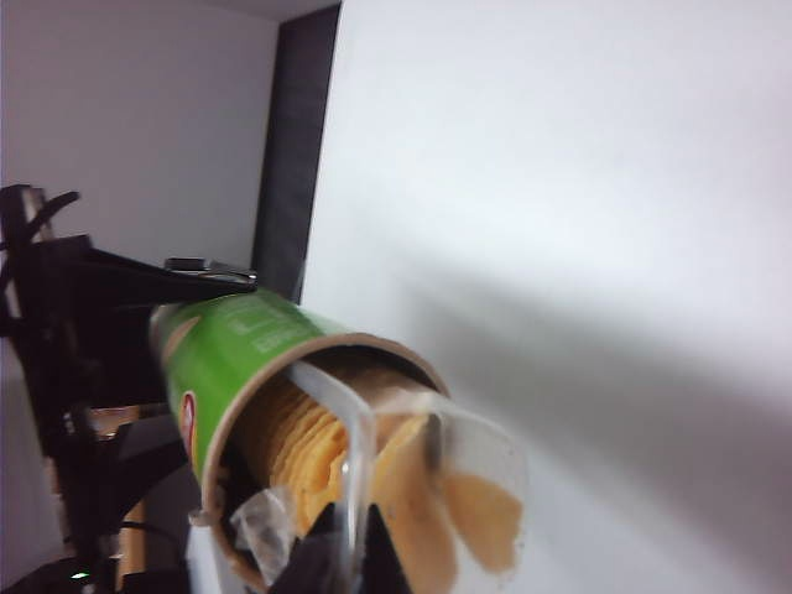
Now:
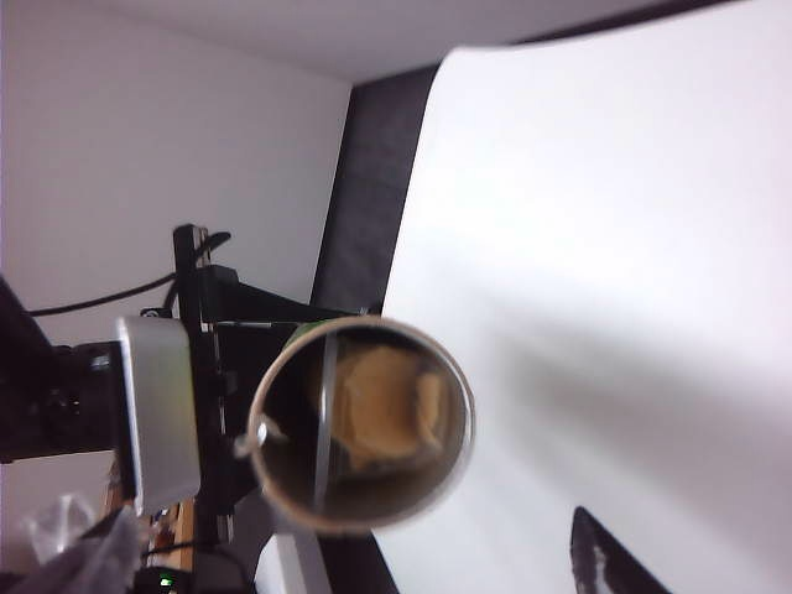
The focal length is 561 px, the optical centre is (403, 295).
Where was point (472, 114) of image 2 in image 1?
[385, 31]
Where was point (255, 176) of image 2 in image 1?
[179, 123]
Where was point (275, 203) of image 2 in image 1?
[204, 153]
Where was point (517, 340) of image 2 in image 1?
[443, 295]
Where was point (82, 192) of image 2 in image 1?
out of view
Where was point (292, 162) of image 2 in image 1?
[219, 107]
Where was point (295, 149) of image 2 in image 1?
[221, 92]
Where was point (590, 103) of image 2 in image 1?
out of view
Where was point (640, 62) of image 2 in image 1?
out of view
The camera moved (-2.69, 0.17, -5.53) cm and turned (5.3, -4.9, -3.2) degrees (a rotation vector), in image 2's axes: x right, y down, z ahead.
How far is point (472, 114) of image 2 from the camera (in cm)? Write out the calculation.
Same point in image 1: (385, 31)
Lens distortion: small
With the camera's turn undone = (385, 31) rotated by (-5.3, 4.9, 3.2) degrees = (446, 92)
Parallax in x = 446 - 472 = -26 px
Pixels from centre = 446 - 403 = 43 px
Depth = (focal length * move right - pixels from centre * move ahead) / parallax = (561 * (-2.69) - 43 * (-5.53)) / (-26) = (-1509.09 - (-237.79)) / (-26) = -1271.3 / (-26) = 48.9 cm
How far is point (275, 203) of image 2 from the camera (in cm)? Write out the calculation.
Same point in image 1: (204, 153)
Lens distortion: small
With the camera's turn undone = (204, 153) rotated by (-5.3, 4.9, 3.2) degrees = (266, 201)
Parallax in x = 266 - 275 = -9 px, too small to triangulate
Depth ~ 268.8 cm
